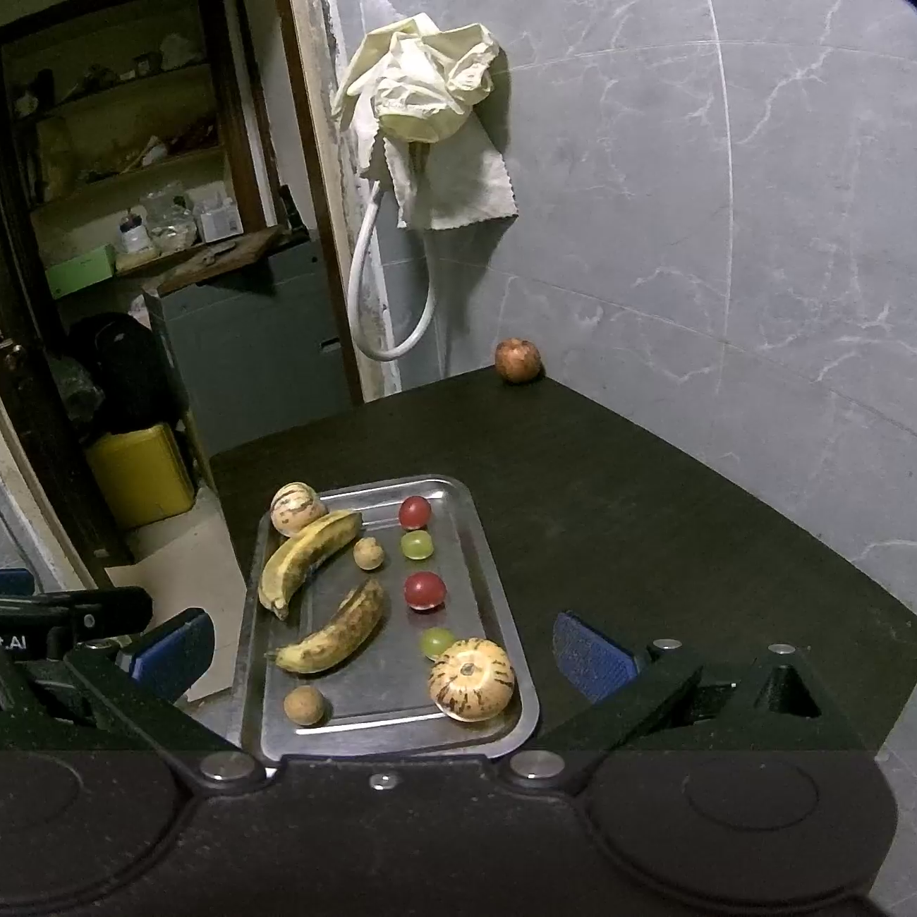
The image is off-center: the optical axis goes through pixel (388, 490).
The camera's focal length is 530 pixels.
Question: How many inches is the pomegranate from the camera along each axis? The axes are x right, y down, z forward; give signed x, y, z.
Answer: 7.1, -6.7, 27.5

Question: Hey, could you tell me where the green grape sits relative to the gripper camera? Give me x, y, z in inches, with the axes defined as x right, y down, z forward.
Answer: 1.1, 2.1, 17.8

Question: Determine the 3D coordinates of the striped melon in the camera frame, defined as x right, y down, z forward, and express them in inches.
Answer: 2.0, 4.6, 11.9

